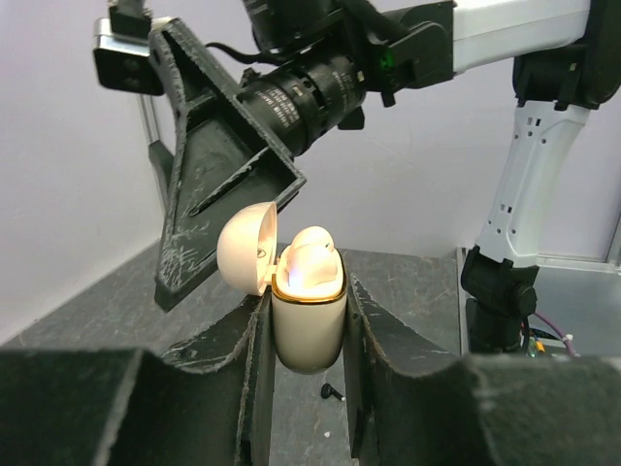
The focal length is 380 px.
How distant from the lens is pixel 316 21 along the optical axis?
0.785 feet

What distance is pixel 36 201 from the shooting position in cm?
67.9

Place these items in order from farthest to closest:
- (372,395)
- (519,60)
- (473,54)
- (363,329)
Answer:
(519,60) → (473,54) → (363,329) → (372,395)

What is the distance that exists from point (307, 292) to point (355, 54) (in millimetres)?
222

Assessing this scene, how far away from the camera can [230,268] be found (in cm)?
10.3

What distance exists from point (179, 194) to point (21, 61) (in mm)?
690

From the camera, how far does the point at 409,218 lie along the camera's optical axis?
82.9 centimetres

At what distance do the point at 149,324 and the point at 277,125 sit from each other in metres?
0.543

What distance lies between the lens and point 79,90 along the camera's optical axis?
74.0 cm

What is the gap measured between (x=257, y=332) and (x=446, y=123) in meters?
0.740

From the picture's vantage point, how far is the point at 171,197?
0.171 metres

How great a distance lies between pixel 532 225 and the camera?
17.74 inches

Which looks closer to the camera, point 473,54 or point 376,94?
point 473,54

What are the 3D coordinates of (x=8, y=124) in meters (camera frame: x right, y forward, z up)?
(-0.511, 0.624, 0.183)

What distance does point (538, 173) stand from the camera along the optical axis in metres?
0.424

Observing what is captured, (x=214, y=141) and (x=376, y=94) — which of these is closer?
(x=214, y=141)

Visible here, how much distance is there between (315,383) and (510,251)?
0.988ft

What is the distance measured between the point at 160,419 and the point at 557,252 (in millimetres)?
893

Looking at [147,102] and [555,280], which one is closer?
[555,280]

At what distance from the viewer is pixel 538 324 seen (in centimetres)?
58.9

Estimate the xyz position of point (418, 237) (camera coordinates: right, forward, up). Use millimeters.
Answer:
(226, 838, -6)

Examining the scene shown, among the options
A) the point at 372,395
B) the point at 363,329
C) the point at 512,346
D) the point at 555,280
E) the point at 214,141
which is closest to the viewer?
the point at 372,395

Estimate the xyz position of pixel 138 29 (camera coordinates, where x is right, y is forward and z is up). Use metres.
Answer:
(-0.106, 0.224, 0.122)
